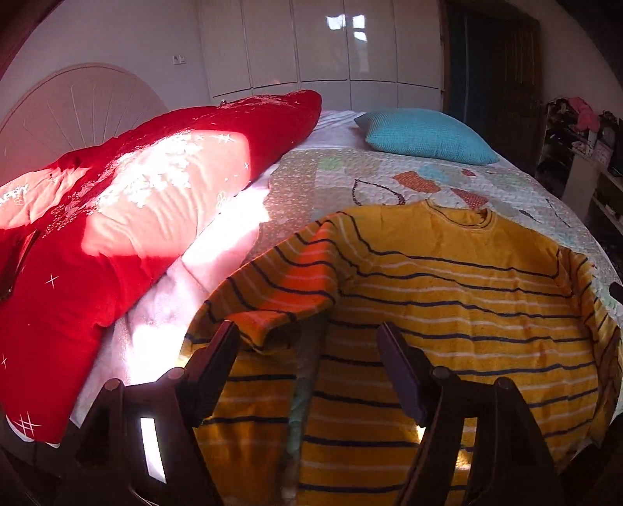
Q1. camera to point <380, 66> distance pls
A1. ~1445 mm

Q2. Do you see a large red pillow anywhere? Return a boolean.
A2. true

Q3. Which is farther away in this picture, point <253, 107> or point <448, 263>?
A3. point <253, 107>

